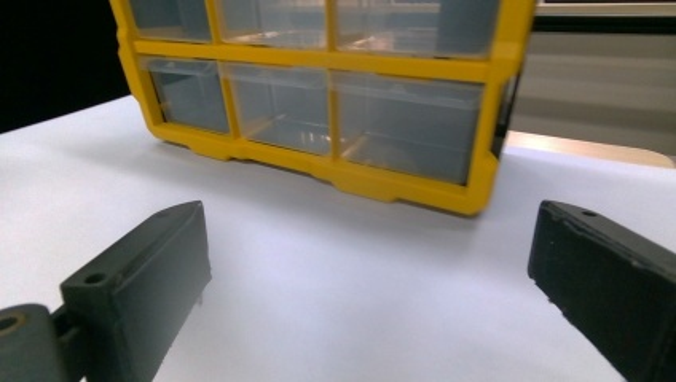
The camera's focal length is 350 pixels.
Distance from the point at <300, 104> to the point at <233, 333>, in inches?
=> Close to 7.9 inches.
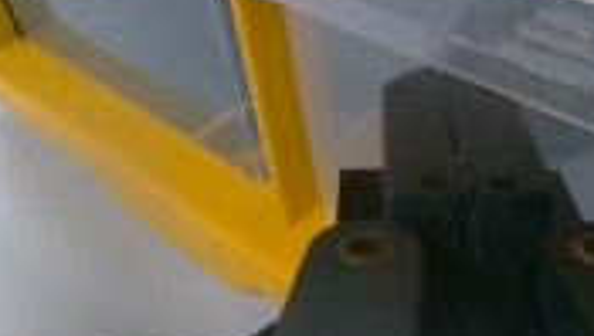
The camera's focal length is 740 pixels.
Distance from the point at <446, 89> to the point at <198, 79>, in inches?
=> Close to 3.2 inches.
